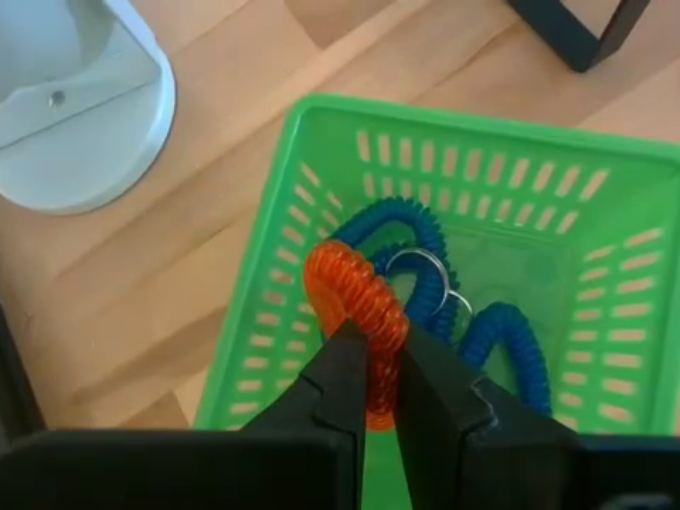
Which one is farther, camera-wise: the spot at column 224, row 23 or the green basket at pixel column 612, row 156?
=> spot at column 224, row 23
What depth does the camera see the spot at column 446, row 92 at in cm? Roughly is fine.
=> 19
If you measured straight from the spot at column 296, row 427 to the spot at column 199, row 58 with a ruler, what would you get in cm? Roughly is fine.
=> 21
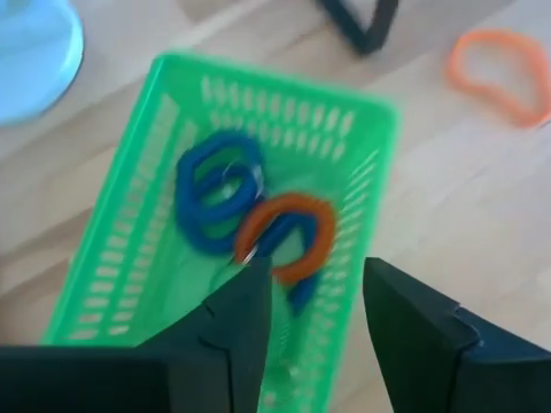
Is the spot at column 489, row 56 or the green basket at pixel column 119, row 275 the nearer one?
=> green basket at pixel column 119, row 275
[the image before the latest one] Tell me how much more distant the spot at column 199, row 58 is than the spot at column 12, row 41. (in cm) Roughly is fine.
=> 8
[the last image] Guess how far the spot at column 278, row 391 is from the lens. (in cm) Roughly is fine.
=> 18
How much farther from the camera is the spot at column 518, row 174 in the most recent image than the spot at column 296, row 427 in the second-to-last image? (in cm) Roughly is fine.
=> 15
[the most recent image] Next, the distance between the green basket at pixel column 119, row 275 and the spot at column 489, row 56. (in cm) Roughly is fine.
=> 24
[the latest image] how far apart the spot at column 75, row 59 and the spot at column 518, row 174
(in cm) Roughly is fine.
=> 27
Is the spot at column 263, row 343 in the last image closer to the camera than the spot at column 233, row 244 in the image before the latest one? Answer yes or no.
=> yes
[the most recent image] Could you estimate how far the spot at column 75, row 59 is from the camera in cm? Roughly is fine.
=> 23
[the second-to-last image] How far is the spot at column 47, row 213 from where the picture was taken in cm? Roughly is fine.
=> 21
